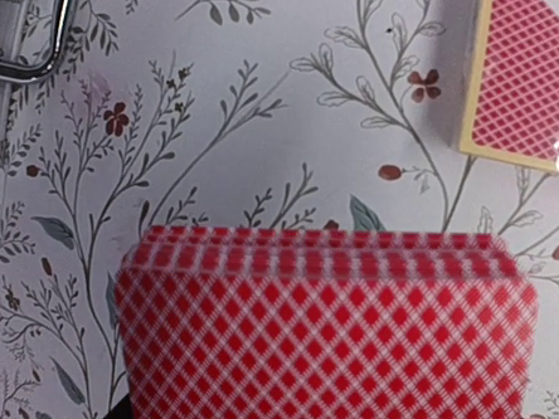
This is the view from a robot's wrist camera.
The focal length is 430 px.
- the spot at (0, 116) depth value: 0.19 m.
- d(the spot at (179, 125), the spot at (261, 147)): 0.04 m.
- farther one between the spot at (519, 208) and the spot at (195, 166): The spot at (195, 166).
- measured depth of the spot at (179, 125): 0.17 m.
